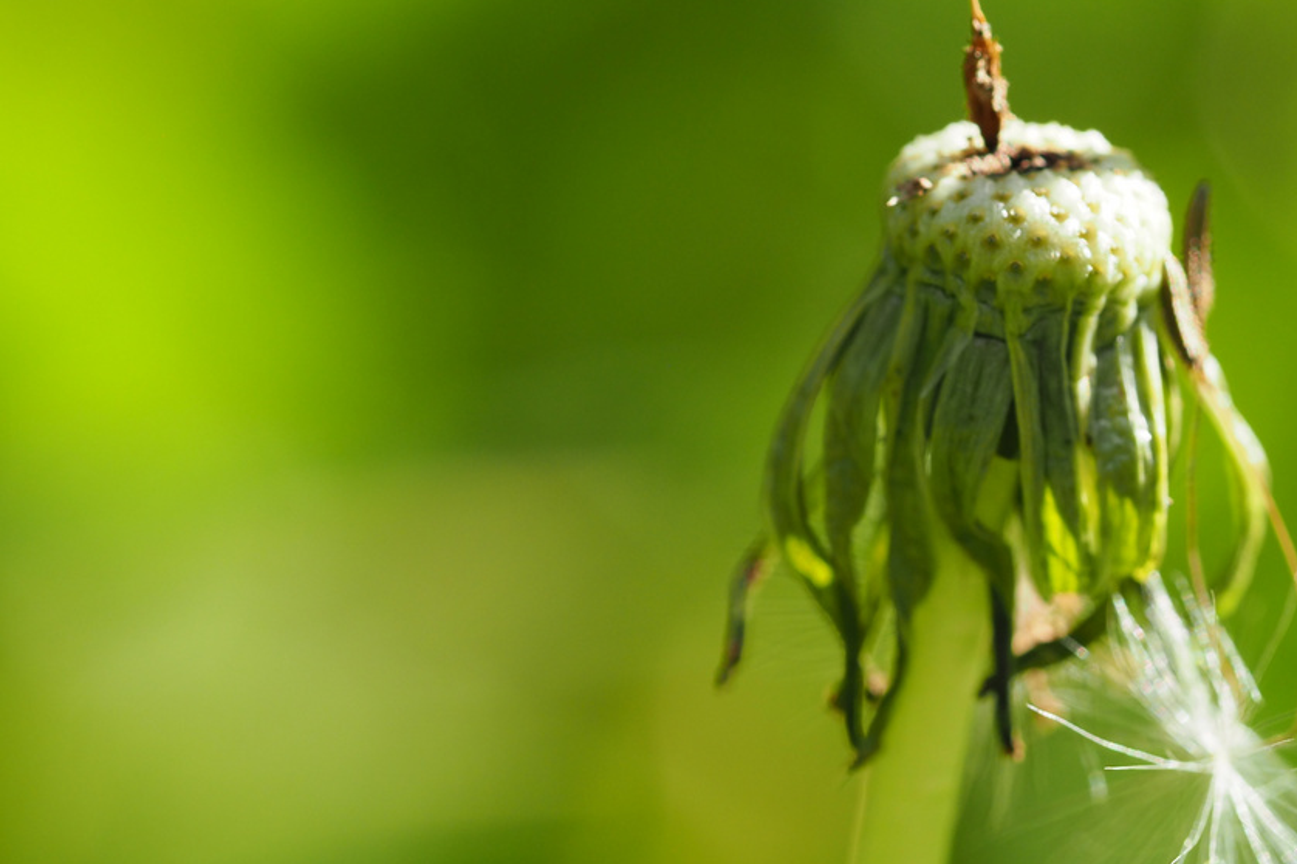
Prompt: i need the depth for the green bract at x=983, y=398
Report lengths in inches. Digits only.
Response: 2.1

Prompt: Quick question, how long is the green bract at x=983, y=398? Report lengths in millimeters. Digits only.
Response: 14

